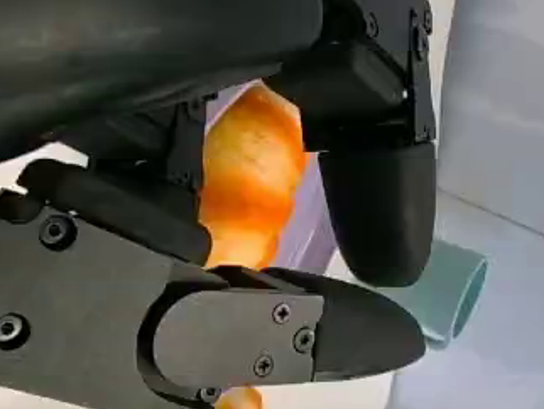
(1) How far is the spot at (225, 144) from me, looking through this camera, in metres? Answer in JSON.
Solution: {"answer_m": 0.290}
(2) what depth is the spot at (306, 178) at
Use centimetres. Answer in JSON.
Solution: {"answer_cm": 41.1}
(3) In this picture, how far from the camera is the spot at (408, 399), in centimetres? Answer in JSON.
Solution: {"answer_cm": 86.0}
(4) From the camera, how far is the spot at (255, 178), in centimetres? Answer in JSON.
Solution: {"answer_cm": 29.4}
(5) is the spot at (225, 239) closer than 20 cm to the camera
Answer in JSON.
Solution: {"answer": false}
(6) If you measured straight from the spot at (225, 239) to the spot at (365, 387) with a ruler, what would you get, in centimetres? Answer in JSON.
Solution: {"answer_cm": 52.9}
